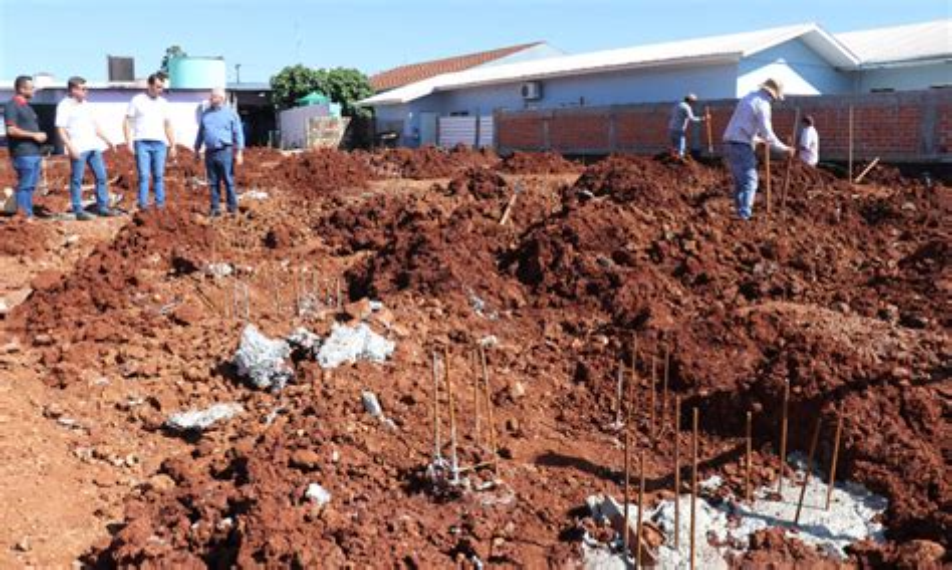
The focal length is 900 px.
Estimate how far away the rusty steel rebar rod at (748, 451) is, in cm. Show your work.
Edge pixels: (748, 410), (748, 501)
True size ≈ 39.1 cm
Size in the image = 501 − 410 = 91 px
Depth = focal length × true size ÷ size in the image = 900 × 39.1 ÷ 91 = 386.7 cm
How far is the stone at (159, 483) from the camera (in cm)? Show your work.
Edge pixels: (145, 484), (174, 481)
True size ≈ 13.7 cm
Size in the image = √((174 − 145)² + (484 − 481)²) = 29 px
Depth = focal length × true size ÷ size in the image = 900 × 13.7 ÷ 29 = 425.2 cm
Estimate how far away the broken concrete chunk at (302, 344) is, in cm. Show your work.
Edge pixels: (287, 335), (318, 350)
True size ≈ 19.9 cm
Size in the image = √((318 − 287)² + (350 − 335)²) = 34 px
Depth = focal length × true size ÷ size in the image = 900 × 19.9 ÷ 34 = 526.8 cm
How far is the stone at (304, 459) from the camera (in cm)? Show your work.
Edge pixels: (290, 459), (319, 459)
True size ≈ 12.7 cm
Size in the image = 319 − 290 = 29 px
Depth = focal length × true size ÷ size in the image = 900 × 12.7 ÷ 29 = 394.1 cm
